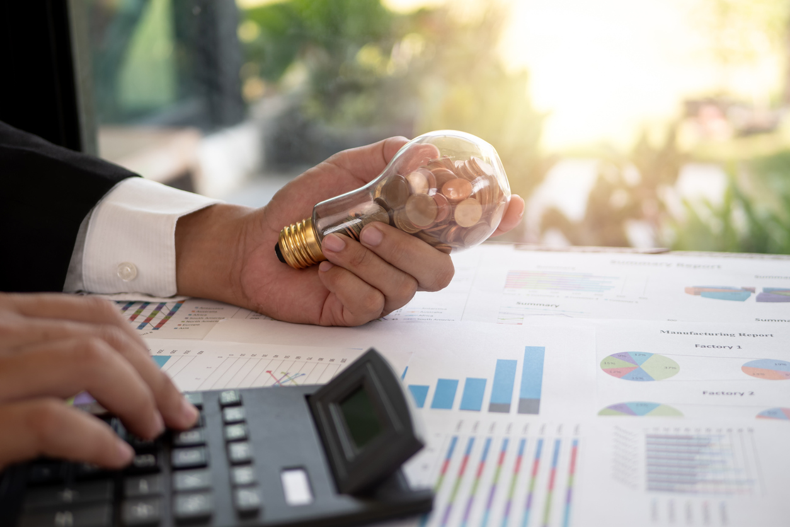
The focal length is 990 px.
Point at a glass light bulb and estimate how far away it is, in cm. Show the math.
Pixel: (414, 199)
Endpoints: (275, 246), (504, 171)
Size in the image = √((504 − 275)² + (246 − 171)²) = 241 px
Physical size ≈ 11.2 cm
Distance = focal length × physical size ÷ size in the image = 990 × 11.2 ÷ 241 = 46.0 cm
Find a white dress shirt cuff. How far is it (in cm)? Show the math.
Pixel: (133, 239)
Endpoints: (87, 290), (177, 190)
Size in the image = √((177 − 87)² + (290 − 190)²) = 135 px
Physical size ≈ 7.0 cm
Distance = focal length × physical size ÷ size in the image = 990 × 7.0 ÷ 135 = 51.3 cm
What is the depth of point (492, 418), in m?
0.394
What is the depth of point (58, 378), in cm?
35.1
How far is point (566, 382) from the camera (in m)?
0.418
